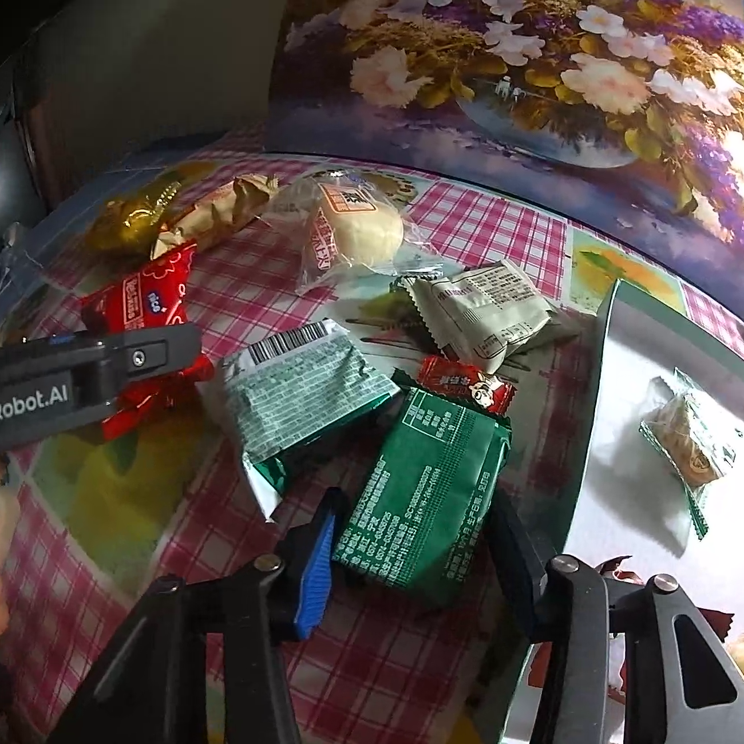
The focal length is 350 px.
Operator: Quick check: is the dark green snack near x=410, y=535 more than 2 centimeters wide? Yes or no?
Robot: Yes.
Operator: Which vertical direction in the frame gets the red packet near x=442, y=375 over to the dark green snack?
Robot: down
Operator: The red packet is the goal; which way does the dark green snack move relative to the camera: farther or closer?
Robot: farther
